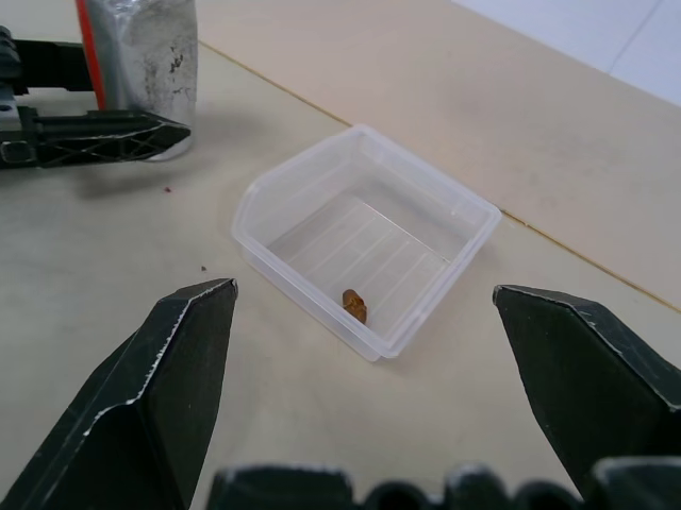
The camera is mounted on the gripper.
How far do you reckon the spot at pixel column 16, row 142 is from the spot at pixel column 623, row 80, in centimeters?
65.4
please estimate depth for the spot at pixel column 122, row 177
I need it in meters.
0.236
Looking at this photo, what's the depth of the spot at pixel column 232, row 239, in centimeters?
22.2
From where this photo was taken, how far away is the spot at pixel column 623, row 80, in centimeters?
54.2
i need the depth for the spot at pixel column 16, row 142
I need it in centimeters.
19.1
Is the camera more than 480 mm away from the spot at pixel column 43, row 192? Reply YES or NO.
NO.
